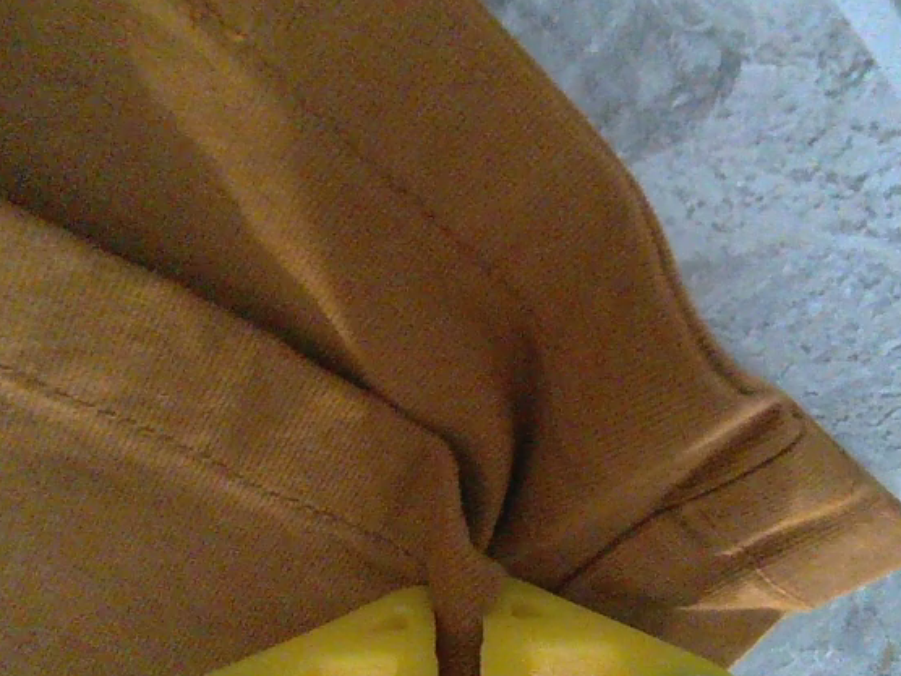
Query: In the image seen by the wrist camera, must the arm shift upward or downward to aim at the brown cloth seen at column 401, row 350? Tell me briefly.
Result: Should be up.
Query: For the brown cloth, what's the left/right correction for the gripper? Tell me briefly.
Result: Roughly 7 mm to the left.
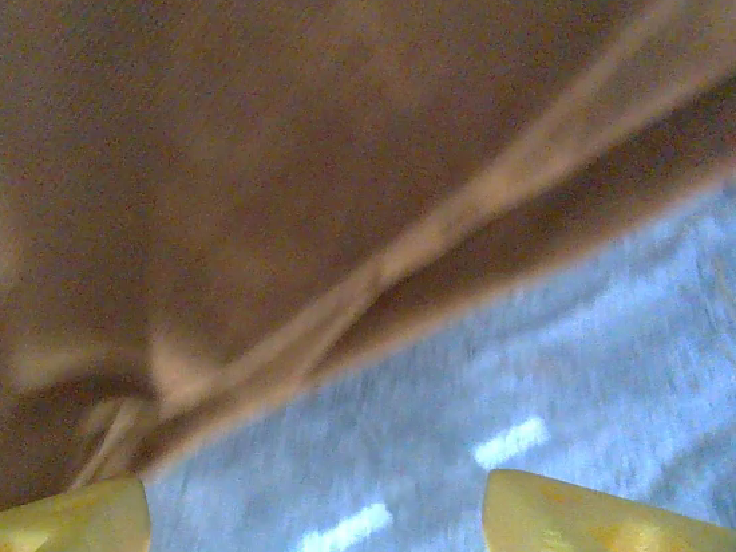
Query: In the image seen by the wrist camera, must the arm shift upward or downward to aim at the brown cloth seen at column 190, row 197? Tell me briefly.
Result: Should be up.
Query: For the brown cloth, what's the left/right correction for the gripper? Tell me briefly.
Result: Roughly 24 mm to the left.
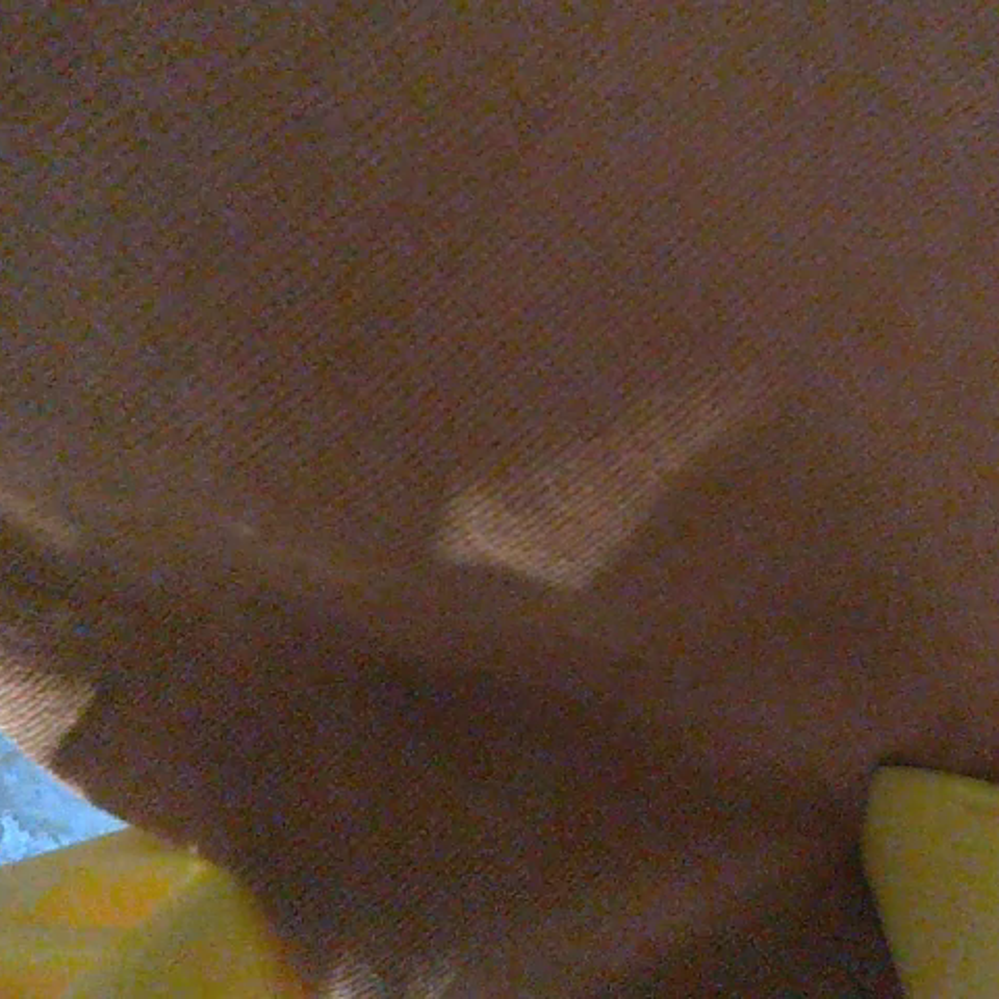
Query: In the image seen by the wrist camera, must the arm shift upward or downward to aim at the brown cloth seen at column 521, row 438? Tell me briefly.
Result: Should be up.
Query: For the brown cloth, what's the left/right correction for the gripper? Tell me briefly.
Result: Roughly 9 mm to the left.
